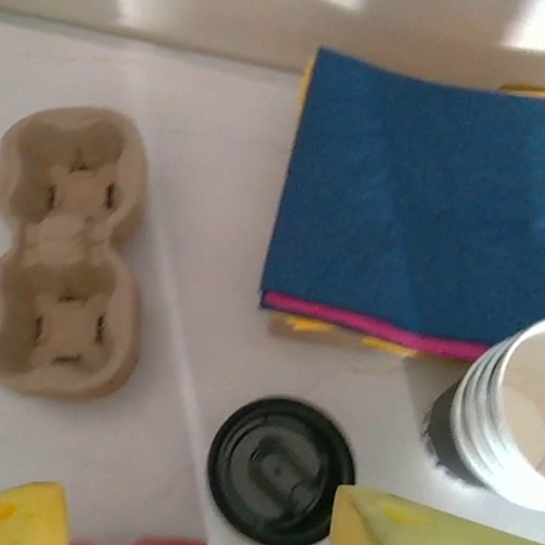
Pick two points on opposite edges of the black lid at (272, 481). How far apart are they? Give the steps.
Real size ~ 8.7 cm
Edges: (246, 536), (310, 405)
Apparent size = sqrt((310 - 246)**2 + (536 - 405)**2) = 146 px
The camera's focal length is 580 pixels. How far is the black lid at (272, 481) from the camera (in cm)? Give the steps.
Depth = focal length * real size / apparent size = 580 * 8.7 / 146 = 34.6 cm
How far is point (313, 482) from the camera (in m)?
0.36
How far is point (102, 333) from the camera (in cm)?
40.9
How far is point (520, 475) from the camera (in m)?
0.26
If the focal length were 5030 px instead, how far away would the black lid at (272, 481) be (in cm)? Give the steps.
Depth = focal length * real size / apparent size = 5030 * 8.7 / 146 = 299.7 cm
